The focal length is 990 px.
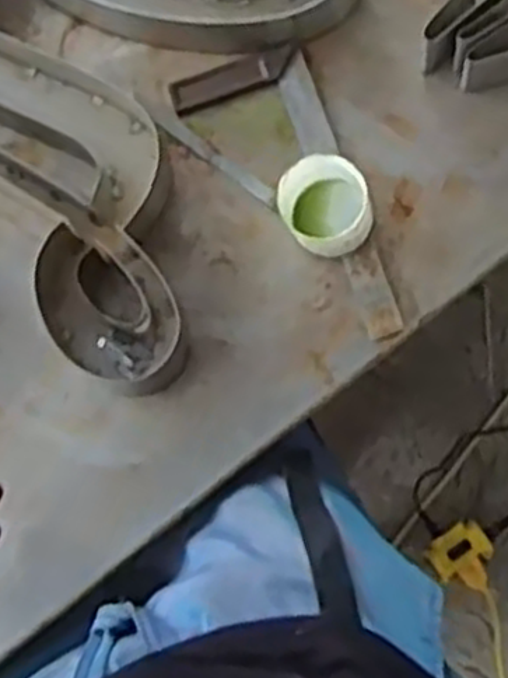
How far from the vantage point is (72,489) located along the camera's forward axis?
0.73 metres

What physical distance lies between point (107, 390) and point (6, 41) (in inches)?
12.46

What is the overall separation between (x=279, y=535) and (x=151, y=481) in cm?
10.2

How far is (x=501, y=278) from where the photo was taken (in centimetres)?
152.3

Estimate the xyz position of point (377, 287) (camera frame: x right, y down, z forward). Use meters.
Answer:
(0.093, -0.039, 0.740)

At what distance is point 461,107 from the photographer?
2.514ft

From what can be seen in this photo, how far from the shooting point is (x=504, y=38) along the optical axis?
73.2 centimetres

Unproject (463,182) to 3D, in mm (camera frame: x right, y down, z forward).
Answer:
(161, -120, 742)

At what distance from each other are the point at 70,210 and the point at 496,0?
371mm

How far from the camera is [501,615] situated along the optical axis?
139.7 centimetres

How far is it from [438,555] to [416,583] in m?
0.75

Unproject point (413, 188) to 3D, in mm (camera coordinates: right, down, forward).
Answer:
(124, -116, 750)

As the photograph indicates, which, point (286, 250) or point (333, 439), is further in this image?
point (333, 439)

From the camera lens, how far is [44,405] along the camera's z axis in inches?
29.66

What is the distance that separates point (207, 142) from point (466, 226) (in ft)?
0.72

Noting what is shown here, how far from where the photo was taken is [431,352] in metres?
1.51

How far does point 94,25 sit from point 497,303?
2.912ft

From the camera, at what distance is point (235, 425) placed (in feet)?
2.40

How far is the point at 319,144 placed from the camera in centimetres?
76.7
